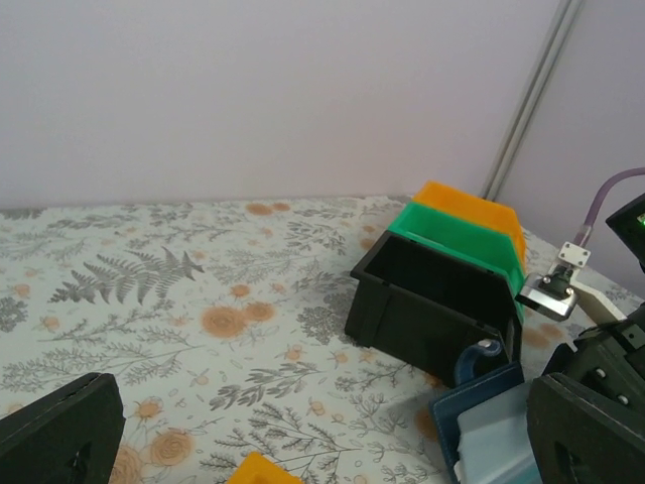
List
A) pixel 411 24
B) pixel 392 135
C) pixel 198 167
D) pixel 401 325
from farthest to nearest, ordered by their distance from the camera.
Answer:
pixel 392 135 > pixel 411 24 > pixel 198 167 > pixel 401 325

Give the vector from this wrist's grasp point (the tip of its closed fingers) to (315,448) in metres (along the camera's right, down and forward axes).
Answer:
(-0.006, 0.123, 0.237)

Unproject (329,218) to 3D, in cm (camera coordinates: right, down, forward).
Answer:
(1.0, -3.7, 69.2)

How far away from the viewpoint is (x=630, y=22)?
0.725m

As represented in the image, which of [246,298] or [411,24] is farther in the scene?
[411,24]

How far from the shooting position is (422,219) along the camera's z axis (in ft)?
1.996

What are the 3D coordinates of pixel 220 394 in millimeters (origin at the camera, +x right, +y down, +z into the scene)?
(-84, 125, 356)

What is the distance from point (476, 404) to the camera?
0.344m

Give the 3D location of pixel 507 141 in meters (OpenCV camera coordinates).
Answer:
(0.387, -0.210, 0.915)

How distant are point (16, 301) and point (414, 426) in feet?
1.229

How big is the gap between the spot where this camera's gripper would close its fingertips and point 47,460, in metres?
0.052

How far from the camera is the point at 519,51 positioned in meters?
0.802

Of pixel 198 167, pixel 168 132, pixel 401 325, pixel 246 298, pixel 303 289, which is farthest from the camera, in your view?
pixel 198 167

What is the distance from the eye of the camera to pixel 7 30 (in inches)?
17.30

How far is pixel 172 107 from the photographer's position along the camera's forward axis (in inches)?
22.08

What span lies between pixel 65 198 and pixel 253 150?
261 millimetres

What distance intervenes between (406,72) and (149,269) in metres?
0.504

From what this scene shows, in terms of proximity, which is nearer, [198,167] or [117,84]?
[117,84]

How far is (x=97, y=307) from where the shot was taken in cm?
41.0

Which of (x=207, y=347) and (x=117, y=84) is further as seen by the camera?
(x=117, y=84)

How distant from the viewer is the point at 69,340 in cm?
37.0

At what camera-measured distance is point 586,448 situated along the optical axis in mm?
75

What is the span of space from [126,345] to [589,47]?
88.2 centimetres

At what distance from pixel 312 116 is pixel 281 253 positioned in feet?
0.765

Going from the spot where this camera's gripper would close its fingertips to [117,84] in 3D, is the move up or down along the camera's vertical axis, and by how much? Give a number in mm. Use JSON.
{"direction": "up", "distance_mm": 223}

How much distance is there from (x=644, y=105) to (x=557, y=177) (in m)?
0.181

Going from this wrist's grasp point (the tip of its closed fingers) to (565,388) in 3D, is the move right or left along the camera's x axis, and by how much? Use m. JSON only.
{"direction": "right", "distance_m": 0.045}
